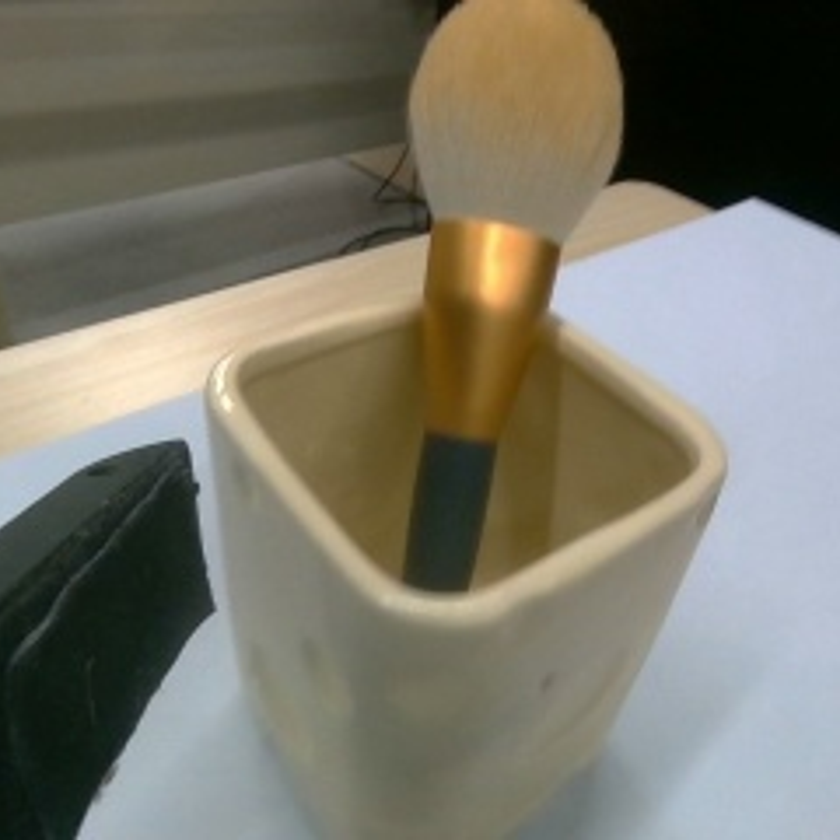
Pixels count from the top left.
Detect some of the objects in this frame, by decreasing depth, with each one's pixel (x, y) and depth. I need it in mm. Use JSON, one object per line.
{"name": "makeup brush", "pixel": [516, 110], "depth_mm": 149}
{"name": "cream ceramic cup", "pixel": [393, 712], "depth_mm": 123}

